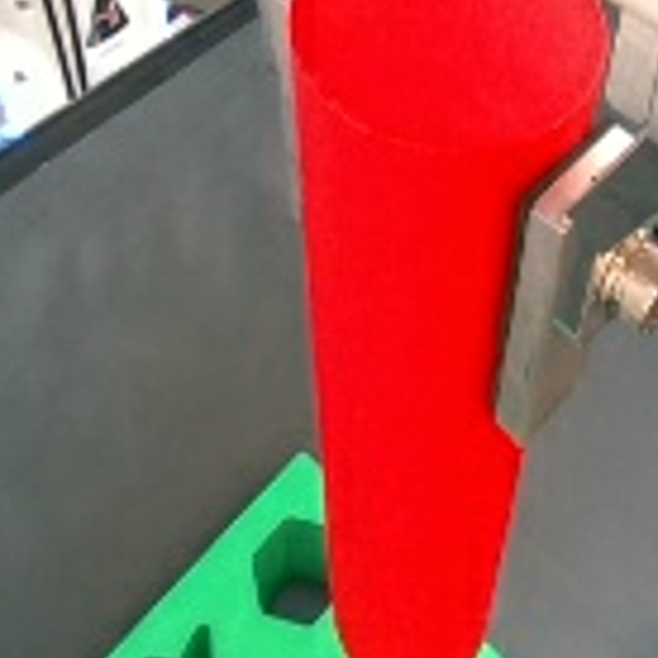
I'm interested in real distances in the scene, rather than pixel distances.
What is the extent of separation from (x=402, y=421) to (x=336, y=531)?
5.2 cm

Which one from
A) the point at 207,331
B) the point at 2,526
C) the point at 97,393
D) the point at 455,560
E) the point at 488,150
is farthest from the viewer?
the point at 207,331

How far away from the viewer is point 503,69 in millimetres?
131

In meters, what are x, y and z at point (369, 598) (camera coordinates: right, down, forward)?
(0.011, 0.057, 0.206)

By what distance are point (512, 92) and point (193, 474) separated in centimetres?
34.2

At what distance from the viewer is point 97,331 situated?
418mm

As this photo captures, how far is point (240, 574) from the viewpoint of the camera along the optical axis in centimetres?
40.2

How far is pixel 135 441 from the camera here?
0.423 m

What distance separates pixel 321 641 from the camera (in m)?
0.378

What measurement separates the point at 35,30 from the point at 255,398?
0.279 m

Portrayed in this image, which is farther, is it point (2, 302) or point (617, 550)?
point (617, 550)

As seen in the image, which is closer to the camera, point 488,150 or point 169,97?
point 488,150

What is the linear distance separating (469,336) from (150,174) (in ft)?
1.070

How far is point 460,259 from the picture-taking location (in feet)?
0.445

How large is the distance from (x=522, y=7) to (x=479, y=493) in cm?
8.2

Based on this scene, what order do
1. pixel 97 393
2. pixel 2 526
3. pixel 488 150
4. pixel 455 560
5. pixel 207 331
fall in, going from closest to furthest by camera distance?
pixel 488 150
pixel 455 560
pixel 2 526
pixel 97 393
pixel 207 331

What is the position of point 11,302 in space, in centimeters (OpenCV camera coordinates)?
(-16.3, -0.9, 39.9)

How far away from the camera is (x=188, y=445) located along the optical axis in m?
0.438

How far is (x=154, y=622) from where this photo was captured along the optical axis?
39.0 cm

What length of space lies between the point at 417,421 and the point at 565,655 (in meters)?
0.309

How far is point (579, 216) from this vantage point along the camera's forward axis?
11.5cm

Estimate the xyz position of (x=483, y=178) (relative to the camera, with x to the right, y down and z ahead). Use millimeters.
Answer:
(26, -19, 126)

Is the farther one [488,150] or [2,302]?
[2,302]
